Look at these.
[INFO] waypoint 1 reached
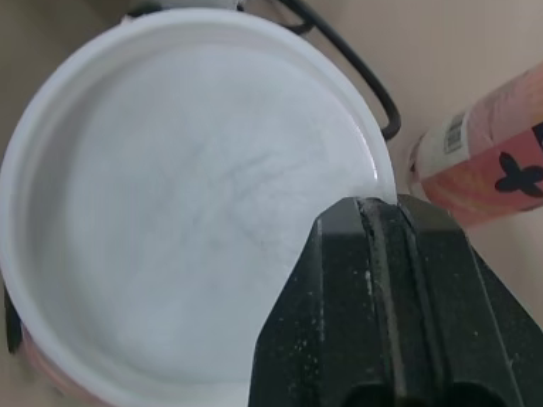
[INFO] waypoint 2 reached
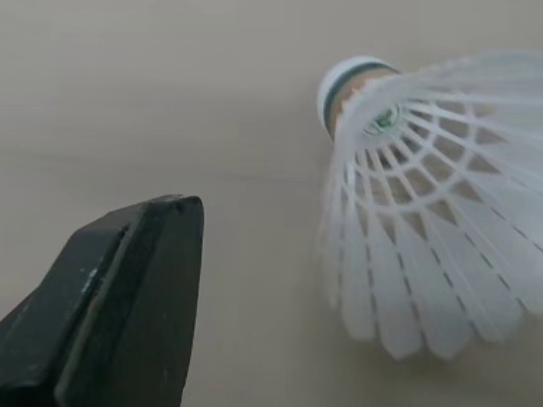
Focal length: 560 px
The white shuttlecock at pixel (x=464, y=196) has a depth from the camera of 0.149 metres.
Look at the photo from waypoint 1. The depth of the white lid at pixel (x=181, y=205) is 0.104 metres.
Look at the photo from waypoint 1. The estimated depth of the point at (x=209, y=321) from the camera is 0.102 metres.
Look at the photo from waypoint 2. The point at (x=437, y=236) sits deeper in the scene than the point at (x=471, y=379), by 0.022 metres.
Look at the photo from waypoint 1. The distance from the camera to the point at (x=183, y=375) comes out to 0.100 metres.
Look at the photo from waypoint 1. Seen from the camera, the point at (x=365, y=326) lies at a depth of 0.061 metres.
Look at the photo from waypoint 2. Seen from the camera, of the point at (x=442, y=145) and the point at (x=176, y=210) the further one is the point at (x=442, y=145).
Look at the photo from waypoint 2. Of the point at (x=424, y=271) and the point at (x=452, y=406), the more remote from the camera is the point at (x=424, y=271).
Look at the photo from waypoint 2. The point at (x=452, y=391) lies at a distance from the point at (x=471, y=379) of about 0.005 metres.
